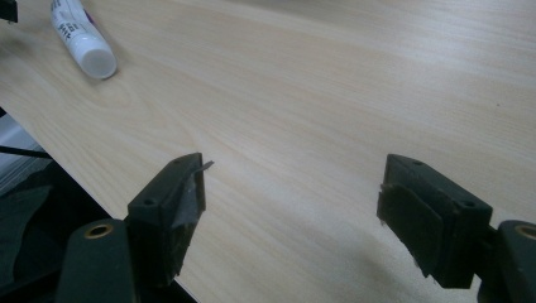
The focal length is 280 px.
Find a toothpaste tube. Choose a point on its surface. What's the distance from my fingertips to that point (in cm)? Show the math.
Where the fingertips would meet: pixel (289, 167), depth ≈ 11.2 cm
Toothpaste tube: pixel (84, 41), depth ≈ 22.3 cm
Forward = object depth − fingertip depth = 22.3 − 11.2 = 11.1 cm
Right of the fingertips ≈ -15.9 cm
Down from the fingertips ≈ -9.7 cm
Total distance = √(forward² + right² + down²) = √(11.1² + (-15.9)² + (-9.7)²) = 21.7 cm
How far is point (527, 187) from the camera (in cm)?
12.6
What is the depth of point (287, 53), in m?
0.211
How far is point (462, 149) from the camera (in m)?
0.142
